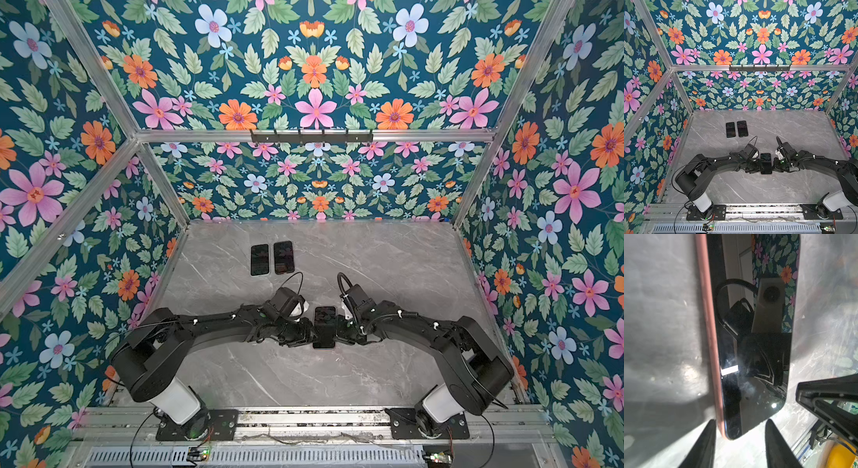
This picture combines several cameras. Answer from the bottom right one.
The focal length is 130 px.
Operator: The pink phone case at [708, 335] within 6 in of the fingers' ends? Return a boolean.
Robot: true
